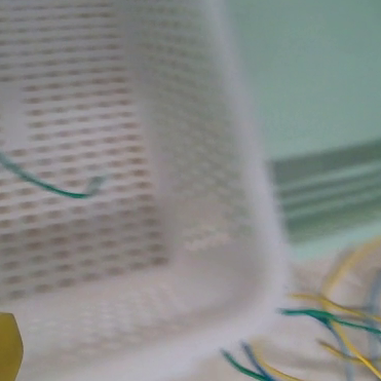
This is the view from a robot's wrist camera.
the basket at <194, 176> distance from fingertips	7.0 in
